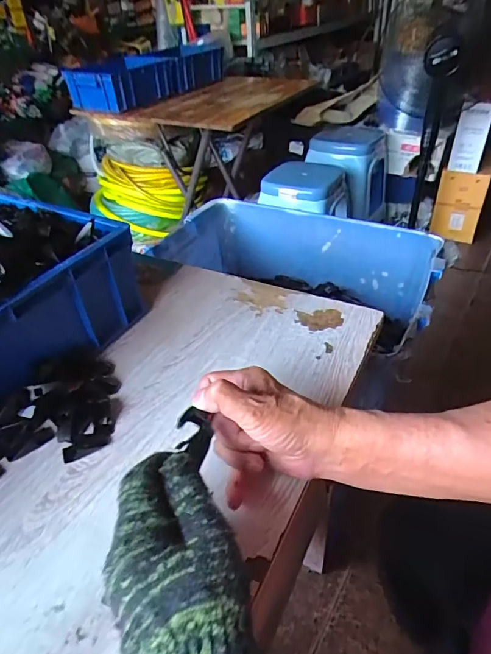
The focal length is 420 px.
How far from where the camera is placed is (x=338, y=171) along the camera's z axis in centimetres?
173.5

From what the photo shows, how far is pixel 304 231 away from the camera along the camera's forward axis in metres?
0.89

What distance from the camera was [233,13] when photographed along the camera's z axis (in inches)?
73.66

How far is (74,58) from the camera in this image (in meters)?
2.36

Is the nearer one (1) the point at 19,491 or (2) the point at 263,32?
(1) the point at 19,491

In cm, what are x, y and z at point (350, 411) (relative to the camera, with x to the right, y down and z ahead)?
(8.3, 6.7, 32.8)

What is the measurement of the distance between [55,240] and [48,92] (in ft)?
7.91

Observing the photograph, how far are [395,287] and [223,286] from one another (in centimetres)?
44.6

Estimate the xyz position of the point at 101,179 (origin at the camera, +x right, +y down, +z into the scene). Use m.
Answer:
(-0.670, -0.684, 1.932)

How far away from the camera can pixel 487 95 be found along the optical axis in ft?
5.95

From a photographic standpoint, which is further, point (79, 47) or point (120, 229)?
point (79, 47)

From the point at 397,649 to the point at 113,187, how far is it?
1.90 meters

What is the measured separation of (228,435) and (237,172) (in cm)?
205.1

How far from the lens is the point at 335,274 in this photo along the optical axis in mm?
910

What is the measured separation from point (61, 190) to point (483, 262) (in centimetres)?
220.9

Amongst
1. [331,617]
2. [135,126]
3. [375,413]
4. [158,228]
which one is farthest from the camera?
[158,228]

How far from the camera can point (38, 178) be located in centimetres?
207.8

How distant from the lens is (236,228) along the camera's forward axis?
37.64 inches

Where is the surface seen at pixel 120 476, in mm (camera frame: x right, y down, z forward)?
(-115, 137, 382)

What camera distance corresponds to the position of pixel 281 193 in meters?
1.58

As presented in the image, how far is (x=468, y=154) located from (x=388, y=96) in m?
0.54

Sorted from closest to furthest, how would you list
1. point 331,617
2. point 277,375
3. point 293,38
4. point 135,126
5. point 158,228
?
point 277,375, point 331,617, point 135,126, point 158,228, point 293,38
